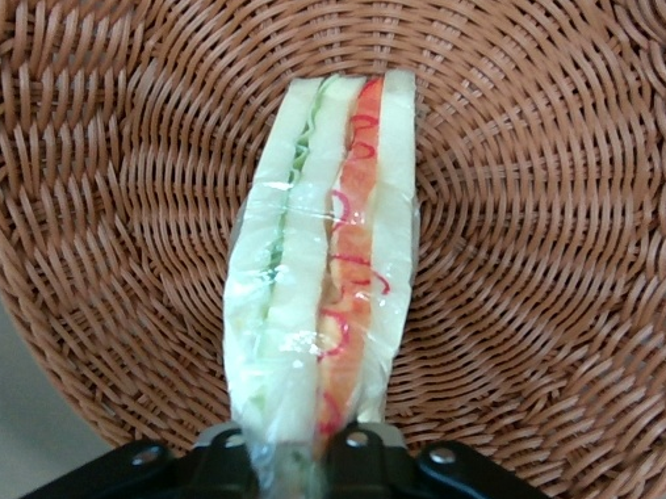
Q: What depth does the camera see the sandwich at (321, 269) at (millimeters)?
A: Depth: 143 mm.
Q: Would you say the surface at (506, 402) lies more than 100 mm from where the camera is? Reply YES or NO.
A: YES
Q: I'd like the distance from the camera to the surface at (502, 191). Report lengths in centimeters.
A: Close to 19.9 cm.
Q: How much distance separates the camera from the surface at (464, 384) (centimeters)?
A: Maybe 22.8 cm.
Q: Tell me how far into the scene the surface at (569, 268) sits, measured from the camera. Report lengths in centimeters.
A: 20.2 cm from the camera.
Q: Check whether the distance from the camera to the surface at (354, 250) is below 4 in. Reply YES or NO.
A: NO
